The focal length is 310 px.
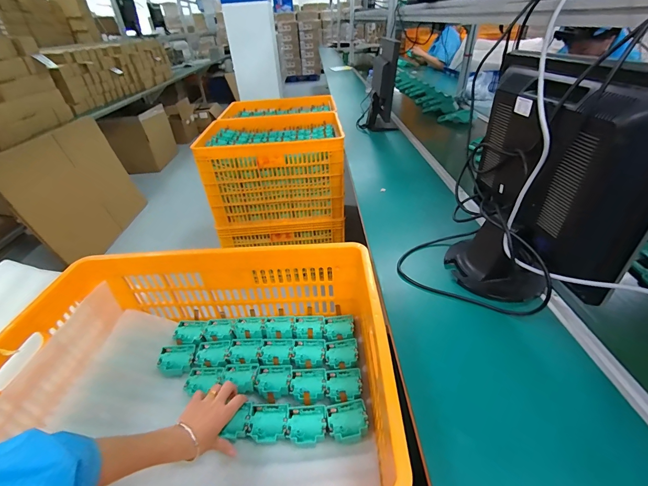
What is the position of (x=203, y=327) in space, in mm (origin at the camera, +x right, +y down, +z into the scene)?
(-308, 215, 785)

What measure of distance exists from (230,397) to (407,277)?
0.431 metres

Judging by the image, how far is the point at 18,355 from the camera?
53.5 centimetres

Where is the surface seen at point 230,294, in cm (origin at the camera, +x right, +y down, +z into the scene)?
(-23.3, 12.7, 76.4)

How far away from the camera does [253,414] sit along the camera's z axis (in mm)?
602

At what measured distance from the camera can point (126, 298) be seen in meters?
0.770

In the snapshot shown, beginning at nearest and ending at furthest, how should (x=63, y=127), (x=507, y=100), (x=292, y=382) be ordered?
(x=507, y=100) < (x=292, y=382) < (x=63, y=127)

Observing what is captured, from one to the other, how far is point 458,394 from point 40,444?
55.9cm

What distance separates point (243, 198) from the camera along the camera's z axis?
4.823 ft

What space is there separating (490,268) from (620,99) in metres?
0.346

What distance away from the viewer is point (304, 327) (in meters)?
0.764

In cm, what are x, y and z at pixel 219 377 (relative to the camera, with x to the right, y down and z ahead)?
(-22.6, 29.0, 66.2)

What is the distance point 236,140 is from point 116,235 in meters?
1.544

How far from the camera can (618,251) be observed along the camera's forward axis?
17.56 inches

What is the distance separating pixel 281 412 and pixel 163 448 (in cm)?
22.3

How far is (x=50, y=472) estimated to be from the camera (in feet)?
0.908

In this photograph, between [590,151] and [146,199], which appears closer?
[590,151]

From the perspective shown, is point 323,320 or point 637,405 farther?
point 323,320

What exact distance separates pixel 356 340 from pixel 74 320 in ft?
2.007

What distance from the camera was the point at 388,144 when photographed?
143.9 cm

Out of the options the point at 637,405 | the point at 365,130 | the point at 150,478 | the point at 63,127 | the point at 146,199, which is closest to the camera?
the point at 637,405

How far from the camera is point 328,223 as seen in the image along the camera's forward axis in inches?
61.56

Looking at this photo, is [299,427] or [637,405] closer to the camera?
[637,405]
